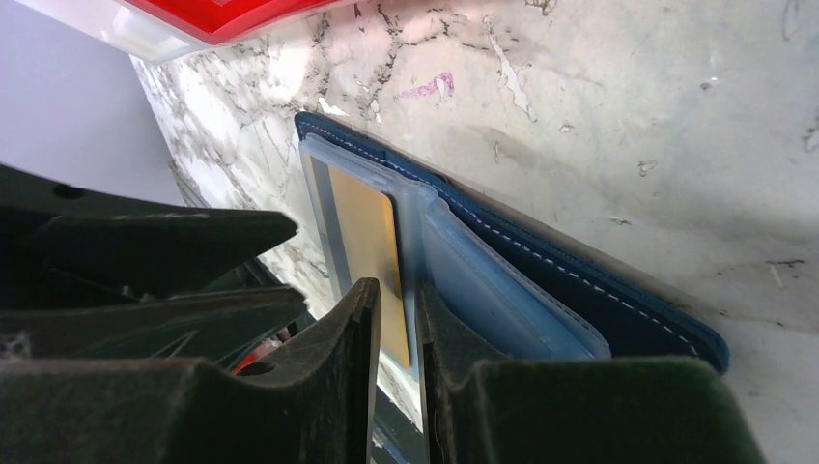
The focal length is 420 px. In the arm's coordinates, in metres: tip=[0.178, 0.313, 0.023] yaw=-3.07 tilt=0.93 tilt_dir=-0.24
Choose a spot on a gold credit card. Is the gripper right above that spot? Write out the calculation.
Gold credit card: pixel (353, 207)
Going straight down, the gripper lands at: (398, 287)
Offset right in the picture ≈ -0.022 m
Offset up in the picture ≈ 0.023 m
Picture right, in the arm's axes = (cos(yaw), sin(yaw)) = (cos(-3.07), sin(-3.07)) = (-0.997, -0.072)
Picture up, in the arm's axes = (-sin(yaw), cos(yaw)) = (0.072, -0.997)
Move = offset right * picture right + offset up * picture up = -0.022 * (-0.997, -0.072) + 0.023 * (0.072, -0.997) = (0.024, -0.021) m
New position = tip + move = (0.178, 0.313) + (0.024, -0.021) = (0.202, 0.292) m
Distance to move = sqrt(0.024^2 + (-0.021)^2) = 0.032 m
Lined up (within 0.02 m)? 0.032 >= 0.02, so no
